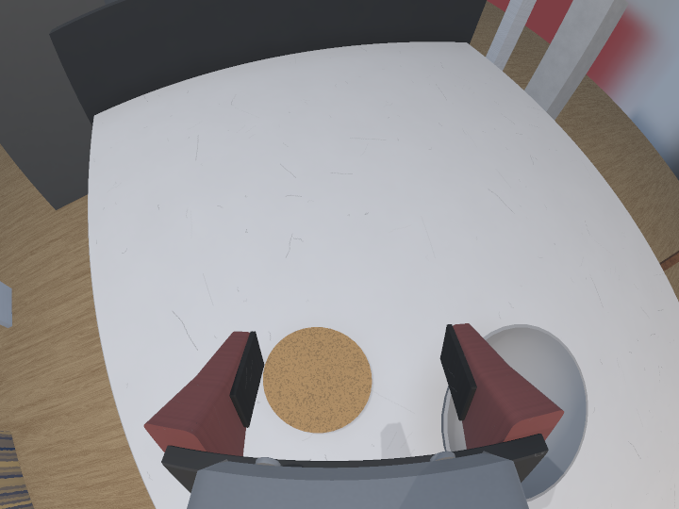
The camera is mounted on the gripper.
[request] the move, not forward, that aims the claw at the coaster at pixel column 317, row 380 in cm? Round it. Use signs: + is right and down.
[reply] -2, 13
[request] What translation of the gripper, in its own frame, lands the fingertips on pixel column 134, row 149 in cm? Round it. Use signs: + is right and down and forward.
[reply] -27, -4, 28
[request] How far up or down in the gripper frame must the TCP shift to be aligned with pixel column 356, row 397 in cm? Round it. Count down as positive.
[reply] 14
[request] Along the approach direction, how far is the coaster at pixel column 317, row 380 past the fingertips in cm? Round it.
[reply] 9
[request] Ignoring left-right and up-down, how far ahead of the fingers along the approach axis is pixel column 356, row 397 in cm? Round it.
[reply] 8
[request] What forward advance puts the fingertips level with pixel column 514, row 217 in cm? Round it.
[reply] 26
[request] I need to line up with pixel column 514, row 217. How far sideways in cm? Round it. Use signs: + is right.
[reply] 21
